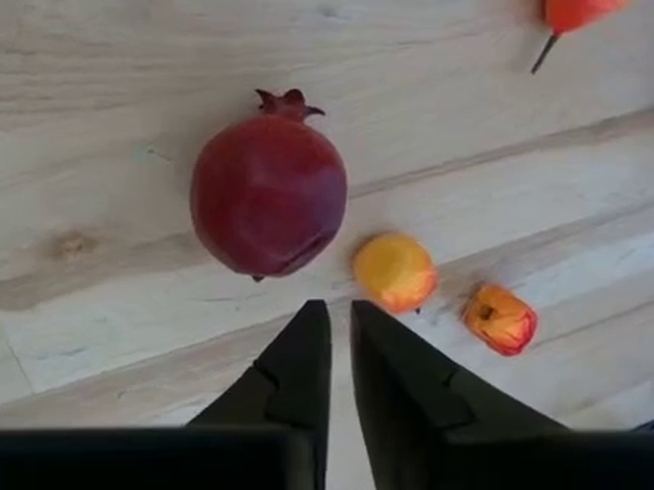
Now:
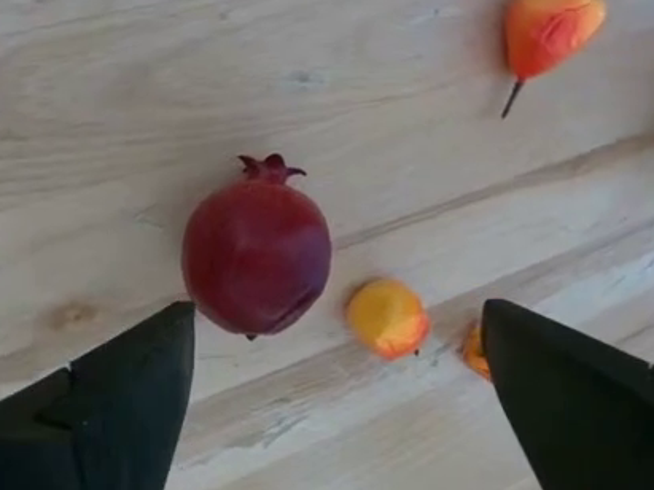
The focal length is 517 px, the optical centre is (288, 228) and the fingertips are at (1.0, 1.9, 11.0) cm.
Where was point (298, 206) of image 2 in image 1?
[316, 145]
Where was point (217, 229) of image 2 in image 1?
[230, 164]
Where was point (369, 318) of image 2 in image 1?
[377, 271]
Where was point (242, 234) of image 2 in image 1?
[257, 171]
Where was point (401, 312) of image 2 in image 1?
[411, 266]
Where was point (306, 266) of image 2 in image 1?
[320, 208]
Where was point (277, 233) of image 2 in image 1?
[294, 171]
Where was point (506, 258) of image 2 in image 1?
[520, 221]
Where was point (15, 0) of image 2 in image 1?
out of view
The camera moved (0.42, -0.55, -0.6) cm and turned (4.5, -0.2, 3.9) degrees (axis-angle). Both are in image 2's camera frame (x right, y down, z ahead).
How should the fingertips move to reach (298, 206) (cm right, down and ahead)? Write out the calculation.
Same point in image 1: (316, 145)
Lens distortion: small
Without the rotation = (316, 145) rotated by (-4.5, 0.2, -3.9) degrees = (313, 184)
Shift in y = 184 - 206 = -22 px
Pixels from centre = 184 - 228 = -44 px
Depth = (focal length * move down - pixels from centre * move ahead) / shift = (517 * (-0.55) - (-44) * (-0.6)) / (-22) = (-284.35 - 26.4) / (-22) = -310.75 / (-22) = 14.1 cm
Right of the camera = (x - centre x) * depth / focal length = (298 - 288) * 14.1 / 517 = 0.3 cm
Down from the camera = (y - centre y) * depth / focal length = (206 - 228) * 14.1 / 517 = -0.6 cm
Offset = (right, down, depth) - fingertips = (0.3, -0.6, 14.1) - (1.0, 1.9, 11.0) = (-0.7, -2.5, 3.1) cm
Between the fingers? no
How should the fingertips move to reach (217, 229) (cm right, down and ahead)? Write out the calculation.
Same point in image 1: (230, 164)
Lens distortion: small
Without the rotation = (230, 164) rotated by (-4.5, 0.2, -3.9) degrees = (229, 209)
Shift in y = 209 - 229 = -20 px
Pixels from centre = 209 - 228 = -19 px
Depth = (focal length * move down - pixels from centre * move ahead) / shift = (517 * (-0.55) - (-19) * (-0.6)) / (-20) = (-284.35 - 11.4) / (-20) = -295.75 / (-20) = 14.8 cm
Right of the camera = (x - centre x) * depth / focal length = (217 - 288) * 14.8 / 517 = -2.0 cm
Down from the camera = (y - centre y) * depth / focal length = (229 - 228) * 14.8 / 517 = 0.0 cm
Offset = (right, down, depth) - fingertips = (-2.0, 0.0, 14.8) - (1.0, 1.9, 11.0) = (-3.0, -1.9, 3.8) cm
Between the fingers? no
